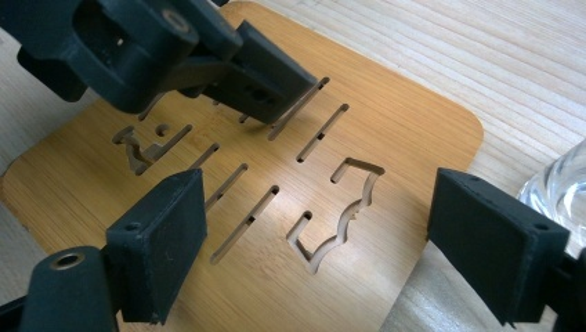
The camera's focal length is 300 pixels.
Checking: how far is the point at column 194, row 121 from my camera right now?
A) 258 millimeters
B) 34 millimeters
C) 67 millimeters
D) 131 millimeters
D)
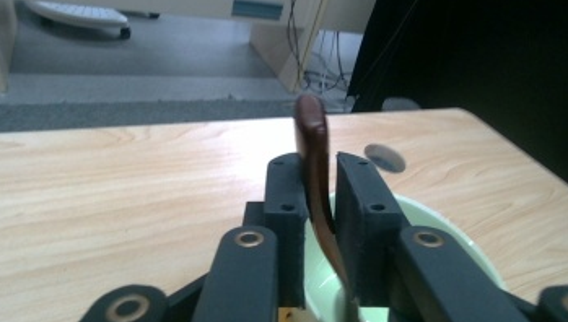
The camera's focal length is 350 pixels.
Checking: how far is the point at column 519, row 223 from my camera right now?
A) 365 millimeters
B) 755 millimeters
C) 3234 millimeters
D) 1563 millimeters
A)
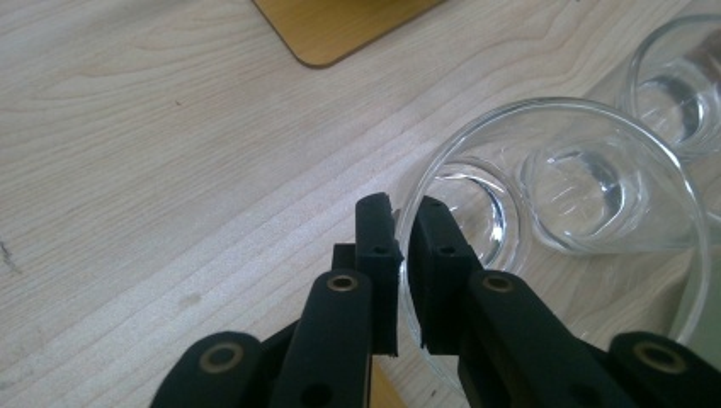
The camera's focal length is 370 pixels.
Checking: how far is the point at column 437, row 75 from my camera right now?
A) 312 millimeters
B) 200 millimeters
B)
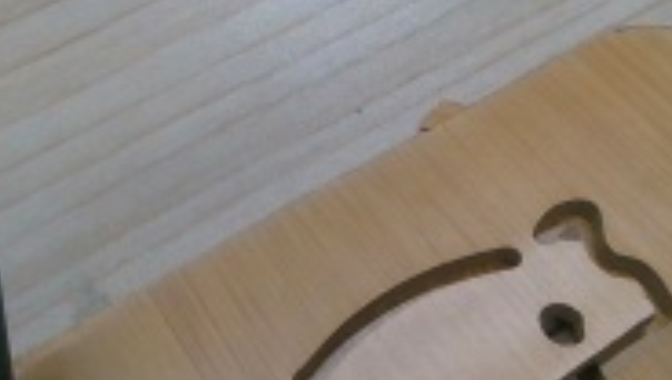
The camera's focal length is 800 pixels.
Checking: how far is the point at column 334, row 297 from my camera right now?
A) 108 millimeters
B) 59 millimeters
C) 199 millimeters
A)
